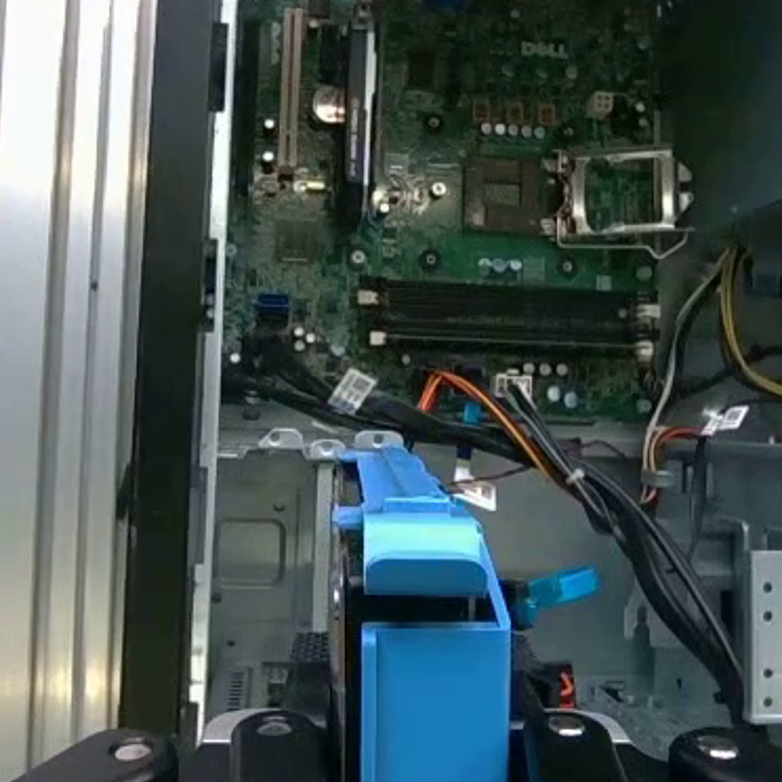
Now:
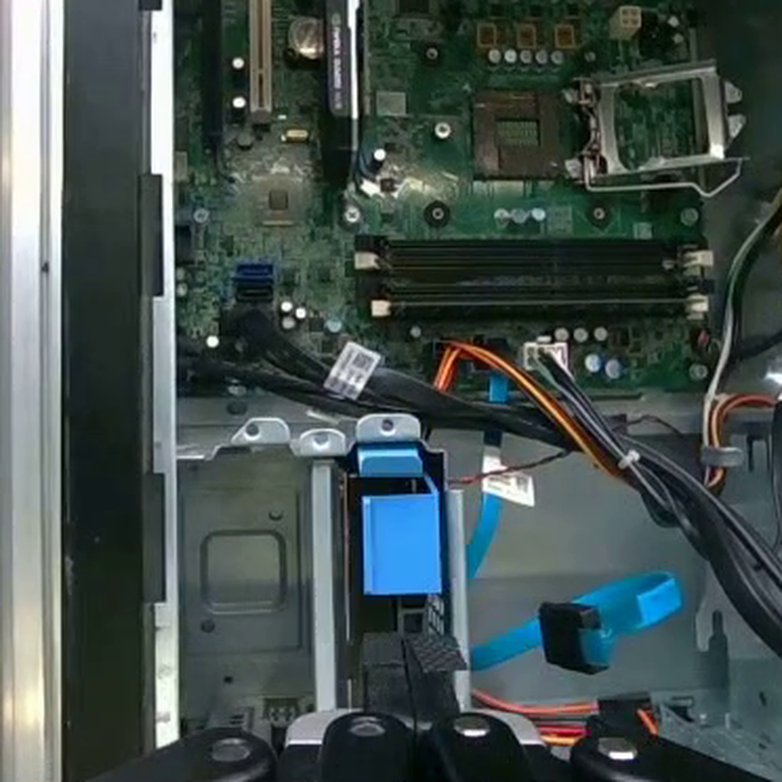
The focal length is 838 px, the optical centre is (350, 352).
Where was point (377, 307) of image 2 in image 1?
[375, 337]
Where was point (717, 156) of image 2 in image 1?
[668, 226]
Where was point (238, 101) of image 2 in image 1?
[267, 155]
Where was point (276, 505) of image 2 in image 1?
[280, 499]
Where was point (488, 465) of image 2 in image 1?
[459, 475]
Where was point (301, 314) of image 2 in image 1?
[311, 338]
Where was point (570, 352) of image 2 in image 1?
[535, 383]
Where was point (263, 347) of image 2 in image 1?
[278, 365]
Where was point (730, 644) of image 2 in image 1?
[651, 634]
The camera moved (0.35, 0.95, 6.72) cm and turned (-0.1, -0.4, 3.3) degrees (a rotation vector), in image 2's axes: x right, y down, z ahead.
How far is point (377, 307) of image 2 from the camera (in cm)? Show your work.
Match in image 1: (375, 337)
Lens distortion: small
With the camera's turn undone = (375, 337) rotated by (0.1, 0.4, -3.3) degrees = (380, 334)
Shift in y = 334 − 307 = 27 px
Pixels from centre = 334 − 352 = -18 px
Depth = (focal length × move down − pixels from centre × move ahead) / shift = (838 × 0.95 − (-18) × 6.72) / 27 = (796.1 − (-120.96)) / 27 = 917.06 / 27 = 34.0 cm
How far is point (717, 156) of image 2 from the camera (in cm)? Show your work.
Match in image 1: (668, 226)
Lens distortion: small
With the camera's turn undone = (668, 226) rotated by (0.1, 0.4, -3.3) degrees = (667, 206)
Shift in x = 667 − 717 = -50 px
Pixels from centre = 667 − 350 = 317 px
Depth = (focal length × move right − pixels from centre × move ahead) / shift = (838 × 0.35 − 317 × 6.72) / (-50) = (293.3 − 2130.24) / (-50) = -1836.94 / (-50) = 36.7 cm
